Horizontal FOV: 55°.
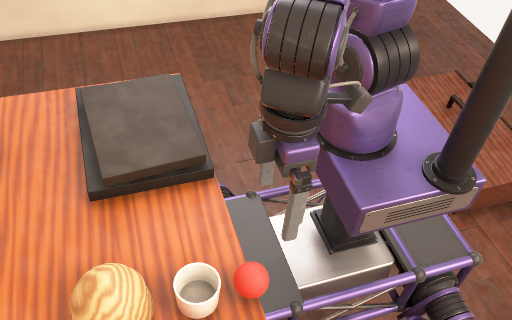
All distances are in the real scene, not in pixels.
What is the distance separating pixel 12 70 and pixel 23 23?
11.33 inches

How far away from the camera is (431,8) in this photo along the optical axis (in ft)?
9.841

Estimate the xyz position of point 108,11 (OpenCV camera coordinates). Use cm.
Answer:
(-76.7, -77.2, 253.6)

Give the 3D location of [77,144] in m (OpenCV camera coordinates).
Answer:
(-0.356, -0.031, 0.973)

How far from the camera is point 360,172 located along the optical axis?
80.8 centimetres

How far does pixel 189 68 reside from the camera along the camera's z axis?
241.9 centimetres

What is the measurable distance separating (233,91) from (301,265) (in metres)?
1.365

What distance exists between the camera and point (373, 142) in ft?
2.668

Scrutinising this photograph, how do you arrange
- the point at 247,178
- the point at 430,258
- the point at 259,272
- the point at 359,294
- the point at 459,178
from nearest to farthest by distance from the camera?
the point at 259,272 → the point at 459,178 → the point at 359,294 → the point at 430,258 → the point at 247,178

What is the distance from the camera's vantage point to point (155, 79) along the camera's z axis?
1.048 metres

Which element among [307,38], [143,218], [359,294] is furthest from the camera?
[359,294]

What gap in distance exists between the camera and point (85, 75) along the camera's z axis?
2.327 metres

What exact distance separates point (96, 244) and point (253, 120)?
56.30 inches

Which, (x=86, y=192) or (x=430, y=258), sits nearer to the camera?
(x=86, y=192)

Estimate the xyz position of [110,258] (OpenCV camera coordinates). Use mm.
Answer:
(-239, 162, 802)

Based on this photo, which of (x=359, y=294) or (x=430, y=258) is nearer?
(x=359, y=294)

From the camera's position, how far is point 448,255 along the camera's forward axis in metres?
1.107

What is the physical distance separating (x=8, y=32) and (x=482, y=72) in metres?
2.420

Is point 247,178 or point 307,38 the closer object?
point 307,38

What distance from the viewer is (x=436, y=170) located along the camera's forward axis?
0.800 metres

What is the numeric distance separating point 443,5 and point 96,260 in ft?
9.460

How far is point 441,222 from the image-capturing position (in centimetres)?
117.0

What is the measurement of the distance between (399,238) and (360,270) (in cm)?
12.1
